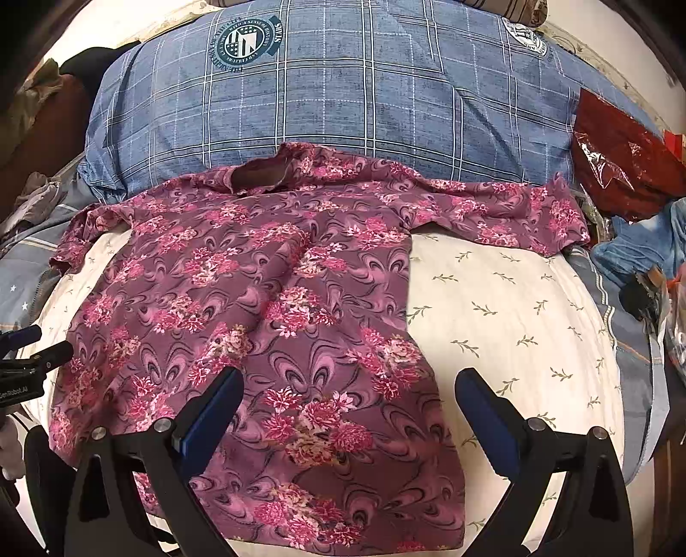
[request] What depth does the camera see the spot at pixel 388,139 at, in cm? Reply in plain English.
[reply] About 39.3cm.
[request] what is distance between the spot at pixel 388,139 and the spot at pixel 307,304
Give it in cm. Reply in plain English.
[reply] Somewhere around 33.3cm.
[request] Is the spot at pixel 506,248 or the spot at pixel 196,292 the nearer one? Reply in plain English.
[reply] The spot at pixel 196,292 sits closer.
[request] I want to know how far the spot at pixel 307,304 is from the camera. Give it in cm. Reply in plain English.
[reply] 23.0cm, roughly.
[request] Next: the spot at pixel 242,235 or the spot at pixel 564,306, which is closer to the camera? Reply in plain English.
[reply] The spot at pixel 564,306 is closer.
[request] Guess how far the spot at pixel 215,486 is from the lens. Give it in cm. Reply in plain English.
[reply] About 12.6cm from the camera.
